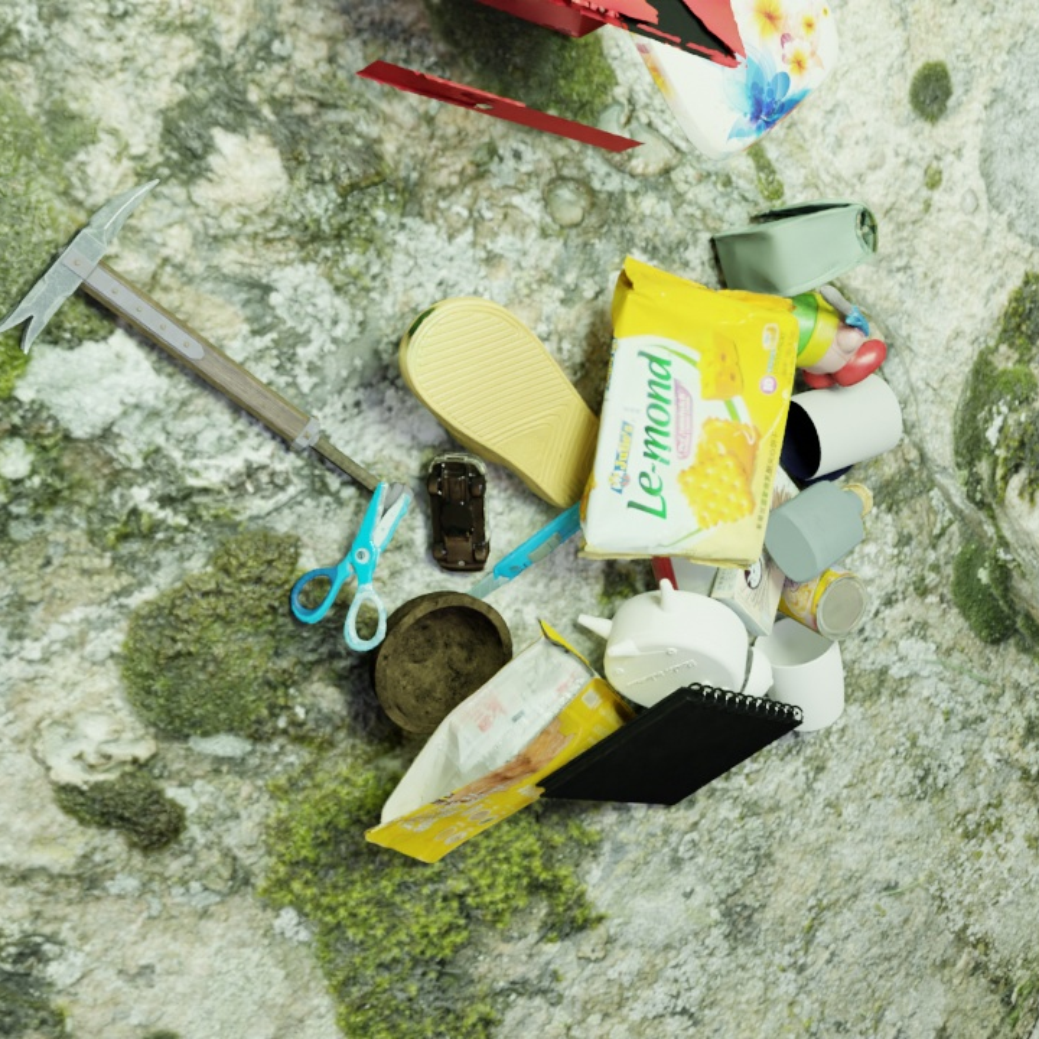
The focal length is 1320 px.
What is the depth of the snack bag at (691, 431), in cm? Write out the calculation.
Opposite edges: (691, 281), (652, 558)
Real size ≈ 23.2 cm
Size in the image = sqrt((691 - 652)^2 + (558 - 281)^2) = 280 px
Distance = focal length * real size / size in the image = 1320 * 23.2 / 280 = 109.4 cm
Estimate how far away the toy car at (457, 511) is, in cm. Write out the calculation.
Opposite edges: (454, 452), (460, 572)
Real size ≈ 9.8 cm
Size in the image = sqrt((460 - 454)^2 + (572 - 452)^2) = 120 px
Distance = focal length * real size / size in the image = 1320 * 9.8 / 120 = 107.8 cm
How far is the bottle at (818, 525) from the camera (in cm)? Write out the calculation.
Opposite edges: (772, 559), (866, 489)
Real size ≈ 11.0 cm
Size in the image = sqrt((866 - 772)^2 + (559 - 489)^2) = 117 px
Distance = focal length * real size / size in the image = 1320 * 11.0 / 117 = 124.1 cm
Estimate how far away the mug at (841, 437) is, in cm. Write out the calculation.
Opposite edges: (779, 463), (901, 412)
Real size ≈ 12.6 cm
Size in the image = sqrt((901 - 779)^2 + (463 - 412)^2) = 132 px
Distance = focal length * real size / size in the image = 1320 * 12.6 / 132 = 126.0 cm
